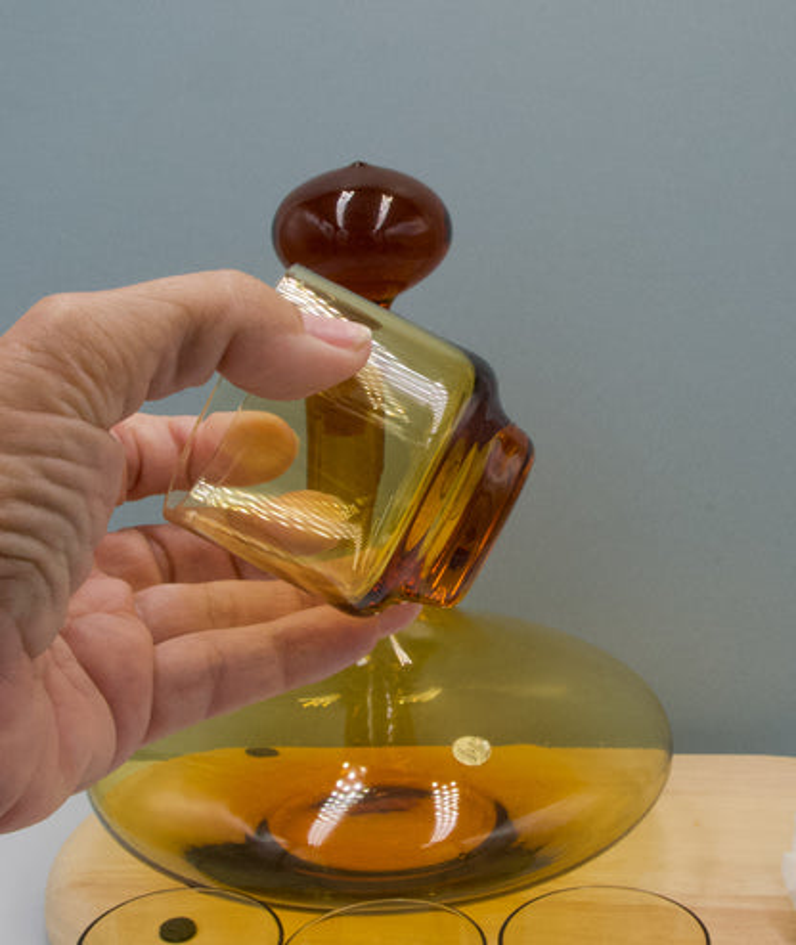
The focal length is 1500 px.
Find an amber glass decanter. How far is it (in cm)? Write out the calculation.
Location: (437, 691)
Edges: (351, 169), (414, 898)
Span in pixels = √((414 - 351)² + (898 - 169)²) = 732 px
Real span ≈ 25.1 cm
Distance = focal length · real span / span in pixels = 1500 · 25.1 / 732 = 51.4 cm
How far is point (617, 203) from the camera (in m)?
0.66
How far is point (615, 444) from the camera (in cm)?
67.3
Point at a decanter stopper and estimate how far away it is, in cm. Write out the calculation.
Location: (364, 230)
Edges: (274, 220), (450, 240)
Span in pixels = √((450 - 274)² + (240 - 220)²) = 177 px
Real span ≈ 6.3 cm
Distance = focal length · real span / span in pixels = 1500 · 6.3 / 177 = 53.4 cm
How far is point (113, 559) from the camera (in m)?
0.54
